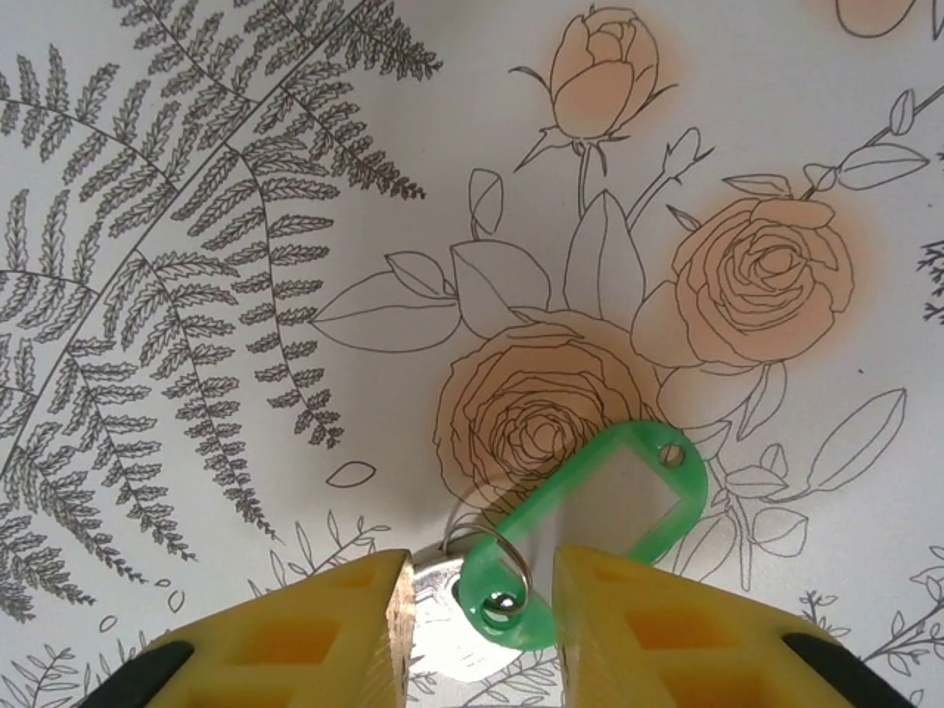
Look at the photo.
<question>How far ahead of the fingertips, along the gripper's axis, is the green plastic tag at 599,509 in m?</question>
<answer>0.008 meters</answer>
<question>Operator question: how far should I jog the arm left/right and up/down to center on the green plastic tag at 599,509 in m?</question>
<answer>0.020 meters right, 0.006 meters up</answer>
